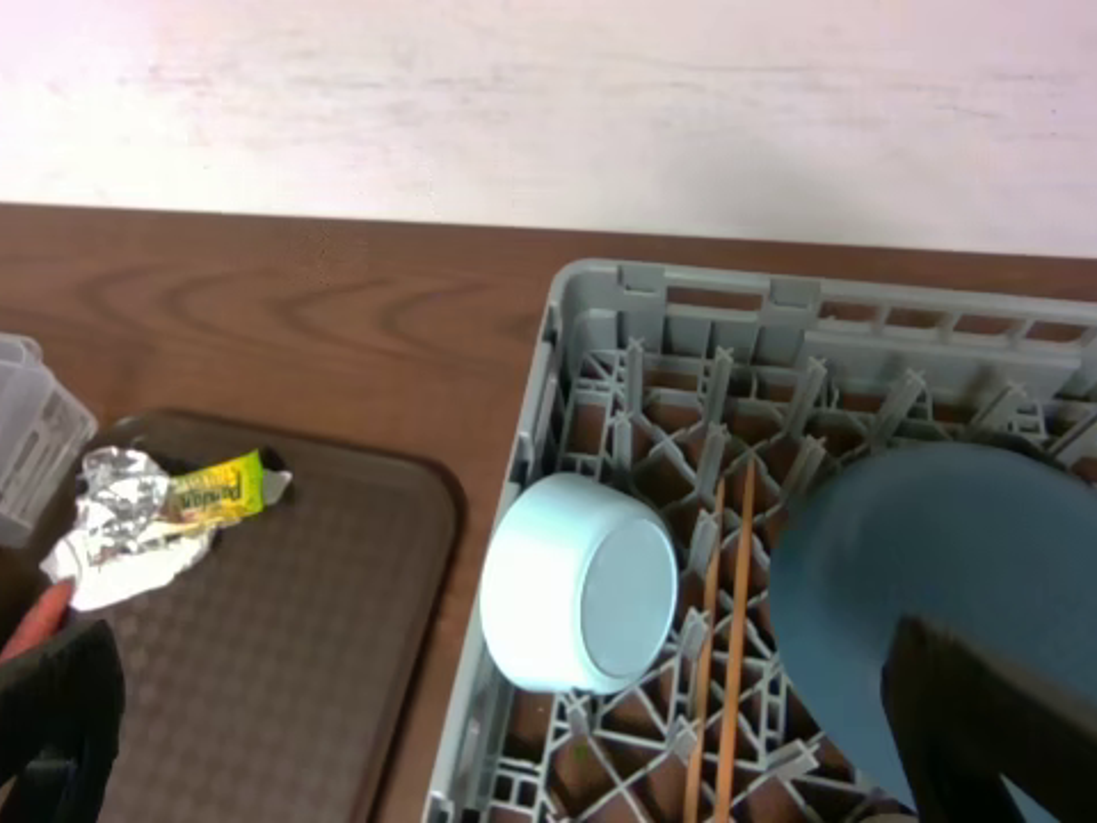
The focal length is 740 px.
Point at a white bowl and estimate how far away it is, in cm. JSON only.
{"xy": [577, 586], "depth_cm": 35.2}
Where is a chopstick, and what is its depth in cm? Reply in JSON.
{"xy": [709, 581], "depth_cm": 44.6}
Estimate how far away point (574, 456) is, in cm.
50.7
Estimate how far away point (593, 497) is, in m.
0.38
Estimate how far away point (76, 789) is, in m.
0.09
